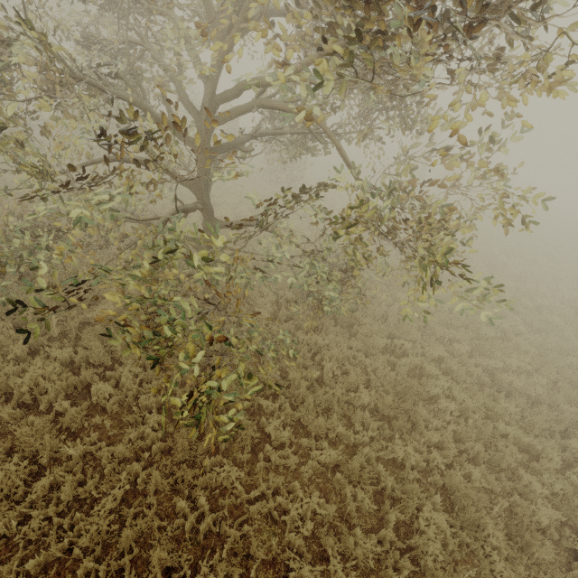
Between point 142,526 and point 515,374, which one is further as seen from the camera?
point 515,374

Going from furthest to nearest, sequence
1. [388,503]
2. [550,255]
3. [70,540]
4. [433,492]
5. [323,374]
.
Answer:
[550,255]
[323,374]
[433,492]
[388,503]
[70,540]

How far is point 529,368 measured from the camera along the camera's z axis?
9367 millimetres

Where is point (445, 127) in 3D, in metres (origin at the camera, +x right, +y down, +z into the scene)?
(2.68, -2.75, 4.94)

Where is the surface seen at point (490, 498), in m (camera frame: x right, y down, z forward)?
(4.29, 4.46, 6.14)

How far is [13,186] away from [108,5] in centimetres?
982

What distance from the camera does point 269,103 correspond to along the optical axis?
549 centimetres

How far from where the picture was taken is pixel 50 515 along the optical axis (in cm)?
454

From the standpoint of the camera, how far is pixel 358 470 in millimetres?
6059

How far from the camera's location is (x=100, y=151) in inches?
616

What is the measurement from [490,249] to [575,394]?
11.9m

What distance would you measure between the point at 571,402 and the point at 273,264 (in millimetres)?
9756

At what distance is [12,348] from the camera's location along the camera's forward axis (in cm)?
621

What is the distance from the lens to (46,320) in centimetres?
341

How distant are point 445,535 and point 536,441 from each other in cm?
382

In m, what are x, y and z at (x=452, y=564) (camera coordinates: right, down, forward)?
(2.80, 4.75, 4.97)

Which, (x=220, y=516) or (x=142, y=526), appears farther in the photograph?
(x=220, y=516)

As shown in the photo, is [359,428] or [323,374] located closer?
[359,428]

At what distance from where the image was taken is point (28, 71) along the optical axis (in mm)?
4031

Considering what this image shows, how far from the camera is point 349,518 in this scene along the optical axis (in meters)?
5.34

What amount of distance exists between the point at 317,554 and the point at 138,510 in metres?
3.08

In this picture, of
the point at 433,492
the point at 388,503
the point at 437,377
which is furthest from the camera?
the point at 437,377
